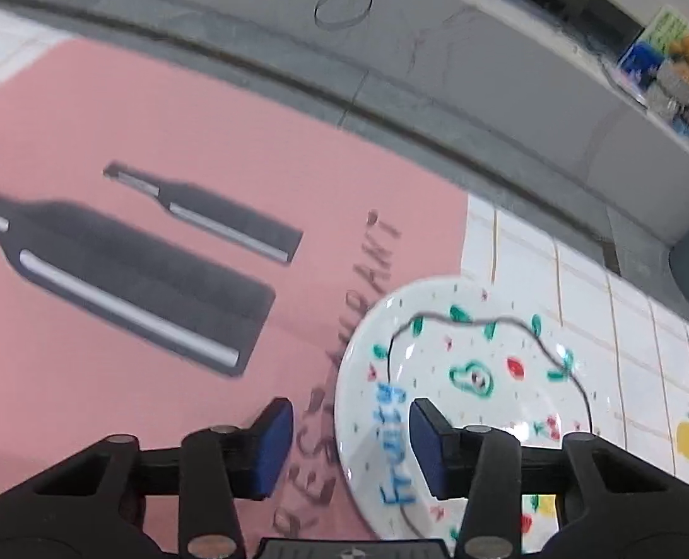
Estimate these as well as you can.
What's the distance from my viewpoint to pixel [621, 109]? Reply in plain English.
The camera's distance to pixel [621, 109] comes out to 1.028 m.
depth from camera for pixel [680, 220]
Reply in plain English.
The camera's distance to pixel [680, 220] comes out to 1.175 m.
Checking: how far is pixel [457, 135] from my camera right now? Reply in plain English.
The distance from the camera to pixel [457, 135] is 1.112 m.
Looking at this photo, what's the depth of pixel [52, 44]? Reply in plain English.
Pixel [52, 44] lies at roughly 0.259 m from the camera.
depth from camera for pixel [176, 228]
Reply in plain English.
Relative to the camera, pixel [176, 228] sits at a depth of 0.208 m.
